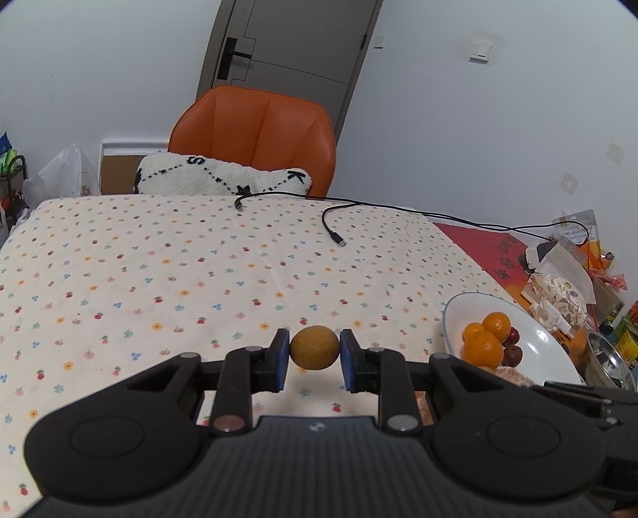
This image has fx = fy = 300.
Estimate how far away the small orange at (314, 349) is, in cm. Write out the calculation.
Physical size ≈ 2.3 cm
Edges: (314, 325), (314, 370)
Apparent size = 370 − 325 = 45 px
Depth = focal length × physical size ÷ apparent size = 300 × 2.3 ÷ 45 = 15.3 cm
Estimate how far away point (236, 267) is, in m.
0.30
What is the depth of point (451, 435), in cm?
5.2
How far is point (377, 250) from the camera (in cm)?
41.4
